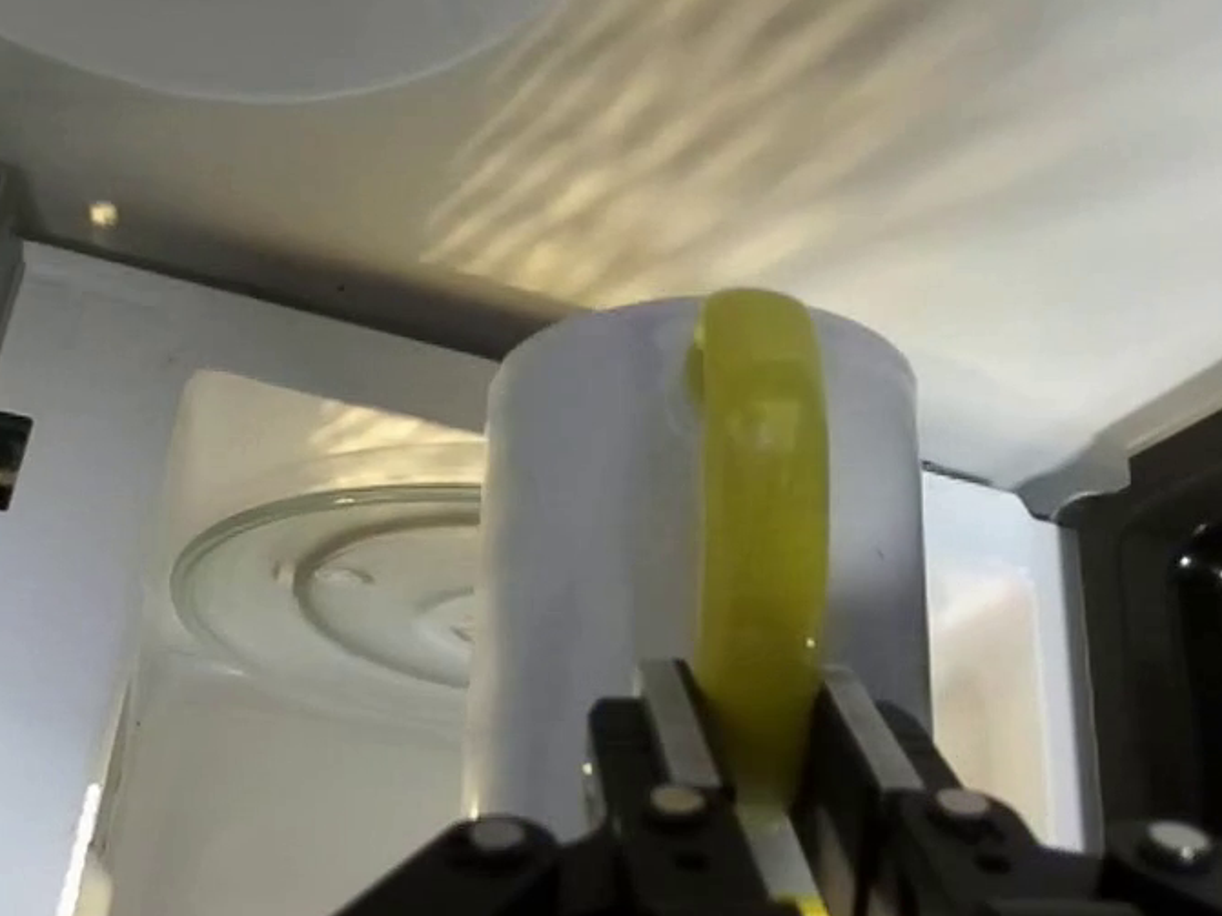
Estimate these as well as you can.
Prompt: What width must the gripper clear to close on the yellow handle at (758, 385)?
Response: 16 millimeters

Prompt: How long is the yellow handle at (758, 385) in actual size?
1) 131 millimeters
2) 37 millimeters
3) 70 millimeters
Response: 3

